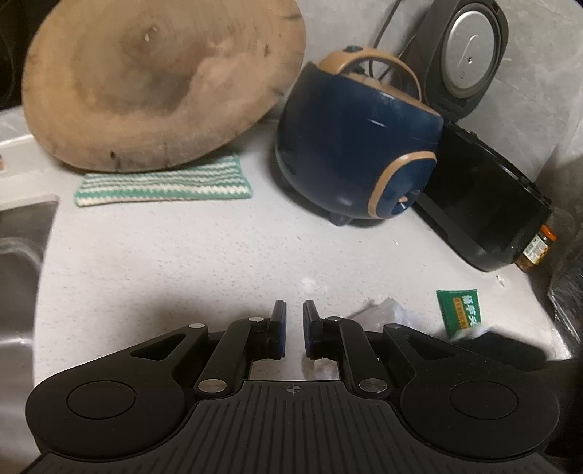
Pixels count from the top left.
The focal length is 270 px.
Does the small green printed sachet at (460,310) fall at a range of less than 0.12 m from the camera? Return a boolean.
false

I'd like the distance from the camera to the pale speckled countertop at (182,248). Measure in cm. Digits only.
26

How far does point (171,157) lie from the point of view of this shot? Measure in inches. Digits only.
12

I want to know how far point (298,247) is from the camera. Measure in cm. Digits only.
30

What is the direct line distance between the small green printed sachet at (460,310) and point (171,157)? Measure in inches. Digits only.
16

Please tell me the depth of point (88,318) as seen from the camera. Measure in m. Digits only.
0.17

